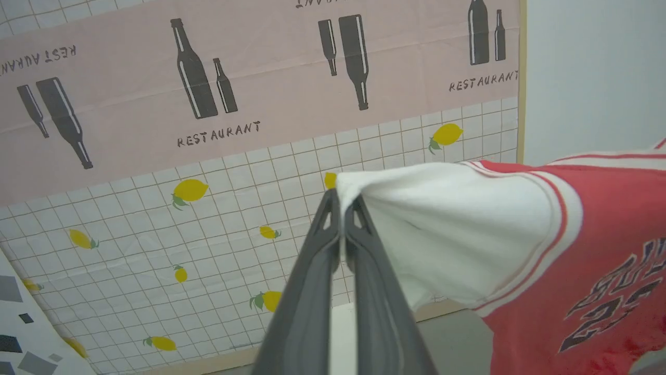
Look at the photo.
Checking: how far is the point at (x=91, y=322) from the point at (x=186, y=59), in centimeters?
70.9 centimeters

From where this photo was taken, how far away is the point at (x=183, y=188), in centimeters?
54.5 centimeters

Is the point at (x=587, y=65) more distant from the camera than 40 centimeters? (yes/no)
yes

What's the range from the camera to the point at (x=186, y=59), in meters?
0.472 meters

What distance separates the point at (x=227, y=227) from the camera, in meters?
0.586 meters

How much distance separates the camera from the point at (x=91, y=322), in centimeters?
62.0 centimeters

